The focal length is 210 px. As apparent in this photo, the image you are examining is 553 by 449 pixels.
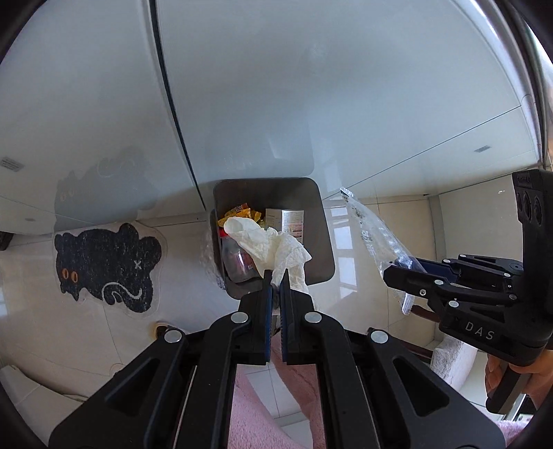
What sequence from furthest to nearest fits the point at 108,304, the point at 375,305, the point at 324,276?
the point at 375,305, the point at 108,304, the point at 324,276

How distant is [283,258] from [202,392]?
8.8cm

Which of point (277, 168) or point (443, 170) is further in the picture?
point (443, 170)

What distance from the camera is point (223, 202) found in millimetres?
410

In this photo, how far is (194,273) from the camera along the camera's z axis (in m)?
0.660

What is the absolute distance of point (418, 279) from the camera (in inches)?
4.94

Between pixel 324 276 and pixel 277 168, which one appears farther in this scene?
pixel 324 276

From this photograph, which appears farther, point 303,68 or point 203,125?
point 203,125

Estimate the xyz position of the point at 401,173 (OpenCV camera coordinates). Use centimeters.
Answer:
(30.2, -12.0, 44.5)

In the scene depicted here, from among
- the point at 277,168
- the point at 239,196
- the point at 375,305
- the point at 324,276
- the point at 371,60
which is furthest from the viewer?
the point at 375,305

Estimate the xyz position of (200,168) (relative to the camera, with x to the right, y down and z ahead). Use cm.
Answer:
(-10.9, -7.7, 28.4)

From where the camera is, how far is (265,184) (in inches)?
16.08

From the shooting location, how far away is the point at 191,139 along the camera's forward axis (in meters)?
0.197

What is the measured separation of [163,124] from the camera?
0.157 meters

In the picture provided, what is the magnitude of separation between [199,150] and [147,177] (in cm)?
11.5

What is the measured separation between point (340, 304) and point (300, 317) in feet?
2.677

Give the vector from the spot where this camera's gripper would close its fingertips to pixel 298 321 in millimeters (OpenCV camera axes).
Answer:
(9, 7, -48)

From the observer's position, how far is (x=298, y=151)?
0.276 metres

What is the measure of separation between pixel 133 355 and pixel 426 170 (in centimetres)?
112.0

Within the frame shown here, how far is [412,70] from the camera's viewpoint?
0.109 m

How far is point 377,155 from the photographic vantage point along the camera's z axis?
319mm

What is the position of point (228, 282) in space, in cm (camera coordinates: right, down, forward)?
(-7.6, 9.5, 32.3)

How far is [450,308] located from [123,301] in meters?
0.843

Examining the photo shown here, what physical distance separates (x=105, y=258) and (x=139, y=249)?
6.21 inches

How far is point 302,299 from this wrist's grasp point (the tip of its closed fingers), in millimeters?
36

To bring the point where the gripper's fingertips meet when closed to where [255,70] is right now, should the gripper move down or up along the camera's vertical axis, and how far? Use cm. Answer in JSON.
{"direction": "up", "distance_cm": 13.7}

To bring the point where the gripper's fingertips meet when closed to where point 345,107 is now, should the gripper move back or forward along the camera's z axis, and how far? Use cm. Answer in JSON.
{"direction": "forward", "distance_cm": 4.3}
